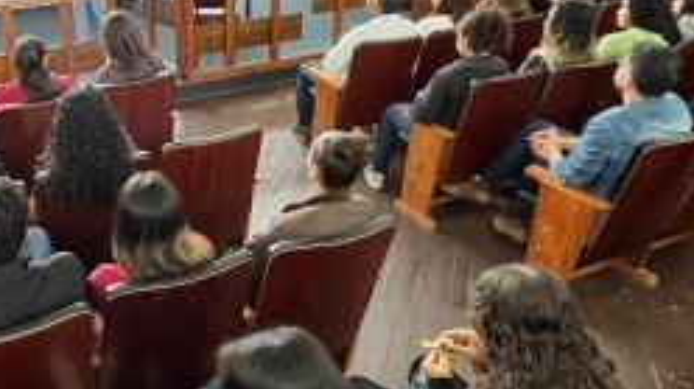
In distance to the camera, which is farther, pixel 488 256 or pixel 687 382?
pixel 488 256

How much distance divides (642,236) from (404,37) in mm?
1319

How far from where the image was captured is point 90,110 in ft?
6.07

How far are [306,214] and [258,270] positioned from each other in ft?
0.66

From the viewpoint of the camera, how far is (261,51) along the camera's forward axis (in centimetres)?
493

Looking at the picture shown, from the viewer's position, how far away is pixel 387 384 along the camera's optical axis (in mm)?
2174

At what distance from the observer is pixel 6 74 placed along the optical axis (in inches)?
146

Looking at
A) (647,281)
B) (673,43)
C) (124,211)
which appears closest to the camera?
(124,211)

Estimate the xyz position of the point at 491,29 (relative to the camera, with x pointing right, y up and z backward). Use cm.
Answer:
(56, 71, -304)

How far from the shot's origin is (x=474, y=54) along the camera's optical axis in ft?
10.0

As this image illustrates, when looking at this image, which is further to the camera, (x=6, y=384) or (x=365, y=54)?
(x=365, y=54)

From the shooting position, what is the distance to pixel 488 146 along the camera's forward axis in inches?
120

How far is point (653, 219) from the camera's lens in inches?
106

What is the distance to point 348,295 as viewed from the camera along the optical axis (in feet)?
6.03

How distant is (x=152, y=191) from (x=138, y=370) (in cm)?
44

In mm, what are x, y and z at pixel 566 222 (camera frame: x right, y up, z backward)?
(700, -84, -2617)

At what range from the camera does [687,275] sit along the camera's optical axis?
291 cm

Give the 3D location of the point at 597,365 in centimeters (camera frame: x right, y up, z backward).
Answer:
(37, -27, -126)

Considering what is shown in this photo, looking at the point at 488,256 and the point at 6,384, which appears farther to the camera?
the point at 488,256

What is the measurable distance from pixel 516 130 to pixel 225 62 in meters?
2.13

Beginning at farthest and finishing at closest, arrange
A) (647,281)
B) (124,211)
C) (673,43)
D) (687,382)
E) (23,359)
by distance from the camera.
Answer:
(673,43)
(647,281)
(687,382)
(124,211)
(23,359)

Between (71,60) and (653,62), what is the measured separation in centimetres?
307

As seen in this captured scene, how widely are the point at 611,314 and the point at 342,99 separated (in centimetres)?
145
